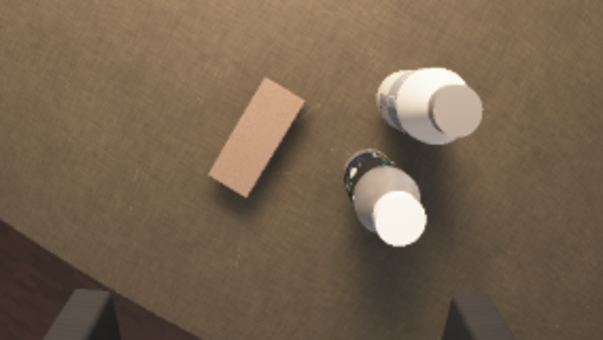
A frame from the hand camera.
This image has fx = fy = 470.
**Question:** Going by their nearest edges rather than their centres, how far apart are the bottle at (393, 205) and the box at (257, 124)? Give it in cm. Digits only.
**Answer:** 5.8

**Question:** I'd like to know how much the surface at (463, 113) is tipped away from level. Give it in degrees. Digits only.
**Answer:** 0

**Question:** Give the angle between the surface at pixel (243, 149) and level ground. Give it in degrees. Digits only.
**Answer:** 0

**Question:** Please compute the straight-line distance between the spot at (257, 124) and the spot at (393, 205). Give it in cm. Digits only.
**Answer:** 14.3

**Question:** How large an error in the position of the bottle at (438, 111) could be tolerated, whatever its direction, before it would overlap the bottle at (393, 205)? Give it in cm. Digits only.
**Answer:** 2.4

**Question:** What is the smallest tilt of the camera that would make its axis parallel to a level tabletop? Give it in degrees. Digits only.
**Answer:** 79

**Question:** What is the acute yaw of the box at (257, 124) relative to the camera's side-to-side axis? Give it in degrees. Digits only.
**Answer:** 58

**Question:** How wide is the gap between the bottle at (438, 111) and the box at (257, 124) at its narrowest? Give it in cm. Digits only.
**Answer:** 6.1

